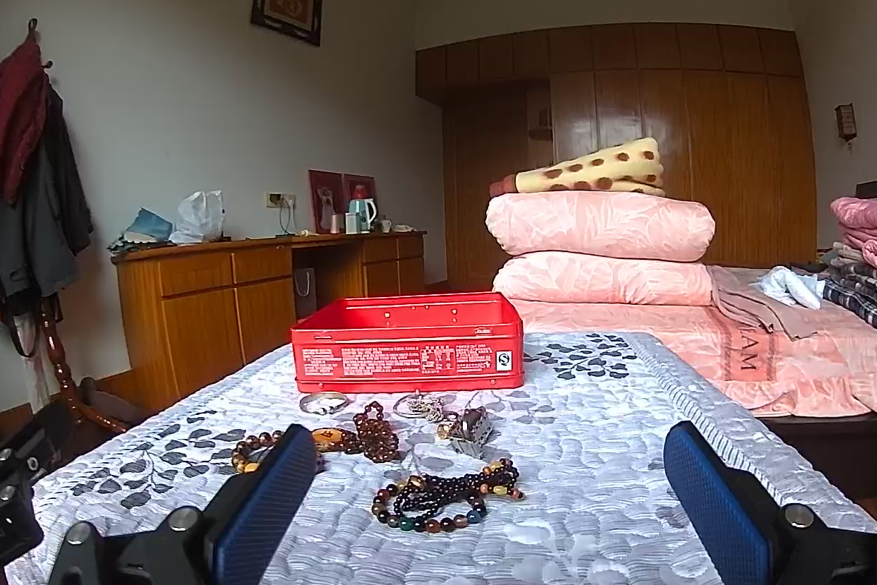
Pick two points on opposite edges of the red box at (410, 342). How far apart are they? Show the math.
True size ≈ 23.9 cm
Edge pixels: (292, 347), (522, 339)
Size in the image = sqrt((522 - 292)^2 + (347 - 339)^2) = 230 px
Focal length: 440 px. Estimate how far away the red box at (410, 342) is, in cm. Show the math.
Distance = focal length * true size / size in the image = 440 * 23.9 / 230 = 45.7 cm
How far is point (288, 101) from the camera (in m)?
2.42
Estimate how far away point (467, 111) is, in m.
4.30
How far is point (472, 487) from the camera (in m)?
0.24
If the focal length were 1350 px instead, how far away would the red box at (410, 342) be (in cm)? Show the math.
Distance = focal length * true size / size in the image = 1350 * 23.9 / 230 = 140.3 cm
